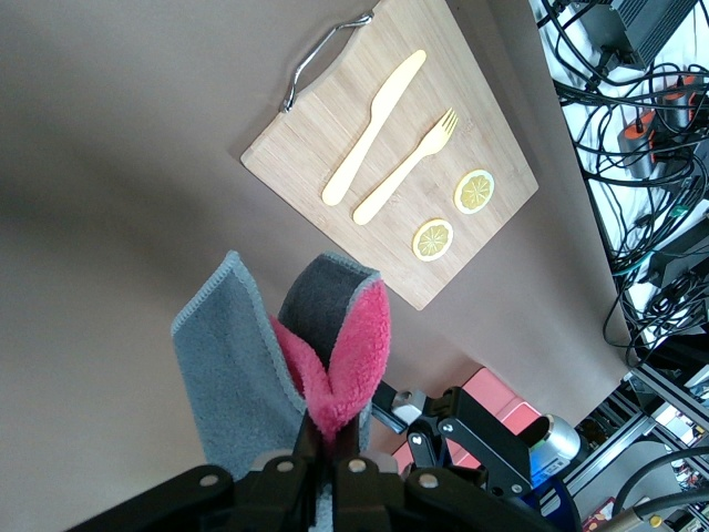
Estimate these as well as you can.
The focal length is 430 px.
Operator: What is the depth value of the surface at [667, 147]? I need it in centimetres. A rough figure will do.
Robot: approximately 64 centimeters
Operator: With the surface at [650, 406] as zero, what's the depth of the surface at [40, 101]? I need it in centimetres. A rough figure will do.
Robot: approximately -122 centimeters
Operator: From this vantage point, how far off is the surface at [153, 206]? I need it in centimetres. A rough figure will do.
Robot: approximately 39 centimeters
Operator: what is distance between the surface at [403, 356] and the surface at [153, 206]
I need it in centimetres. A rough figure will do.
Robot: approximately 42 centimeters
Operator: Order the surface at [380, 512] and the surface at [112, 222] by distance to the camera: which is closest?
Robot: the surface at [380, 512]
